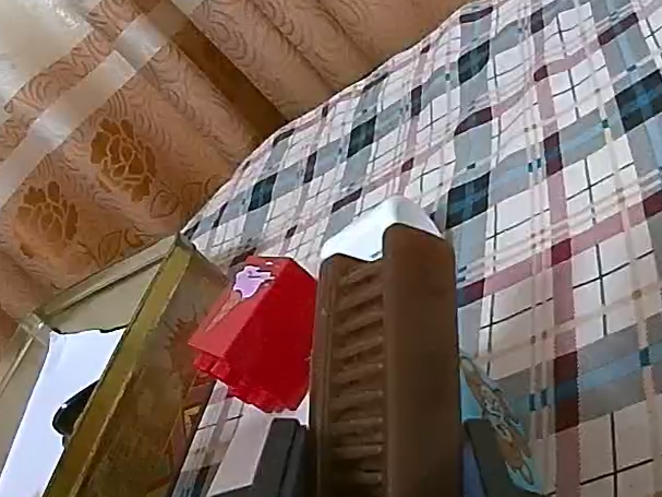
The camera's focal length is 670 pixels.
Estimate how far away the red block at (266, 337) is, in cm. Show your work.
True size: about 4.4 cm
Endpoints: (231, 390), (309, 274)
Apparent size = sqrt((309 - 231)^2 + (390 - 274)^2) = 140 px
Distance from the camera = focal length * true size / apparent size = 670 * 4.4 / 140 = 21.1 cm
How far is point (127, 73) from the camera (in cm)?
59.9
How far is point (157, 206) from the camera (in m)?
0.624
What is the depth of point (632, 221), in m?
0.197
